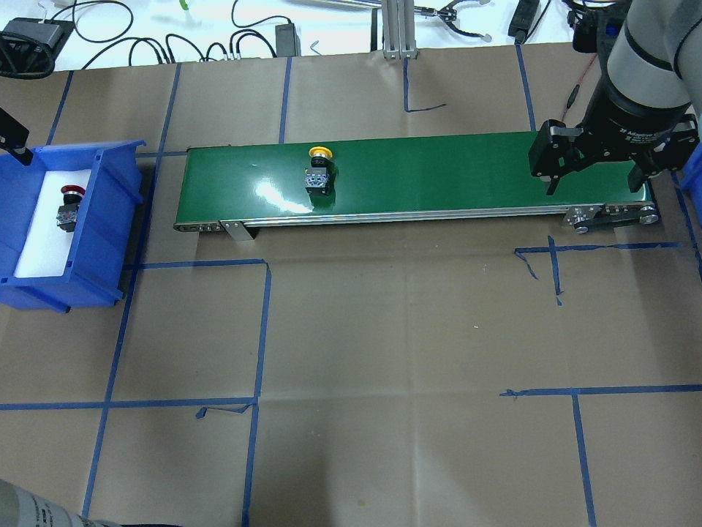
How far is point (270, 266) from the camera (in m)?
0.893
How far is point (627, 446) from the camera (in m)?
0.742
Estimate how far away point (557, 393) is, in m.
0.774
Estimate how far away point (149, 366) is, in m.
0.830
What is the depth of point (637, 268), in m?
0.855
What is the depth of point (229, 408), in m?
0.797
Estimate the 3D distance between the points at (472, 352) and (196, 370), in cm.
44.4
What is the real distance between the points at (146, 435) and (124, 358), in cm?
13.6
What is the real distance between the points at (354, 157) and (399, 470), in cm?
51.7
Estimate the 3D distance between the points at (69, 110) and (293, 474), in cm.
88.9
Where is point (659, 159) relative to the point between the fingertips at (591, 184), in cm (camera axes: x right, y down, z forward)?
5.1, -1.8, -5.0
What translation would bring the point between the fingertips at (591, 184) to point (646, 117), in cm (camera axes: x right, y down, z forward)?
-1.5, -3.0, -15.8
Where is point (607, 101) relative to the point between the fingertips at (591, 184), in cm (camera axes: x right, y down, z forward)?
-4.4, -4.6, -15.0
